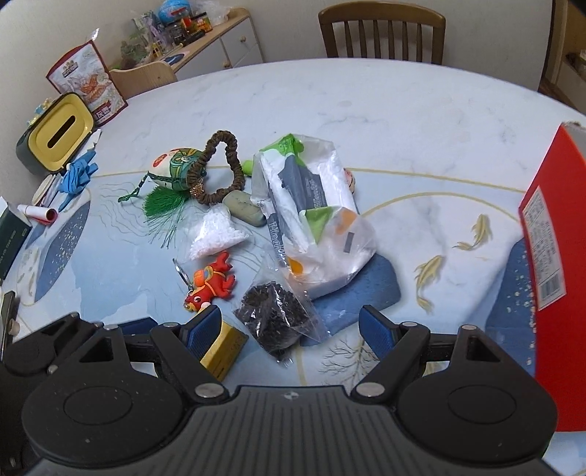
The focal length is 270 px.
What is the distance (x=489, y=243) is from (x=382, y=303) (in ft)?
0.38

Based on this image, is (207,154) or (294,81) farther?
(294,81)

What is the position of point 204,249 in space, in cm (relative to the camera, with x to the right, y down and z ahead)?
(-7.3, 0.4, 22.6)

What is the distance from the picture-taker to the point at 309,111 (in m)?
0.34

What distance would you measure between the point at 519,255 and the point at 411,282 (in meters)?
0.11

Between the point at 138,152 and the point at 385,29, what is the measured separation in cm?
93.0

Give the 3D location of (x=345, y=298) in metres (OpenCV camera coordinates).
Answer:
(0.042, 0.040, 0.199)

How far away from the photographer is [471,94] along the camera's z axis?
0.30 meters

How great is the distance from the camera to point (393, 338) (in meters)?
0.09

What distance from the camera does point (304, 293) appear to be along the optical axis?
183mm

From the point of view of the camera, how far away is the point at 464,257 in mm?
193

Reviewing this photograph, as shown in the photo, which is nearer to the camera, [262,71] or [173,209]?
[173,209]

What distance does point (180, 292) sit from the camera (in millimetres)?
233

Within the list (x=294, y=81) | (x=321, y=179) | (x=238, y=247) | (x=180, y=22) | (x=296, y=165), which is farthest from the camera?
(x=180, y=22)

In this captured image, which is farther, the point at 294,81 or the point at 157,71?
the point at 157,71

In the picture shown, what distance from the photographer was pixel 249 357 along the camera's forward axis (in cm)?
19.1

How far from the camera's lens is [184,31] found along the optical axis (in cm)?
70.2

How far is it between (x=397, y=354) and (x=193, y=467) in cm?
6.2

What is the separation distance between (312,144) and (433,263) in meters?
0.13

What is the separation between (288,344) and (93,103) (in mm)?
707

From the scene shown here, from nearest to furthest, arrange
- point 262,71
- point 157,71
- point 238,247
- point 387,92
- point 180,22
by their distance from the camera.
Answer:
point 238,247
point 387,92
point 262,71
point 157,71
point 180,22

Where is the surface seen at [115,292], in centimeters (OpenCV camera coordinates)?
(-18.8, 5.1, 25.0)

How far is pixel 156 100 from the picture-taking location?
1.657 ft
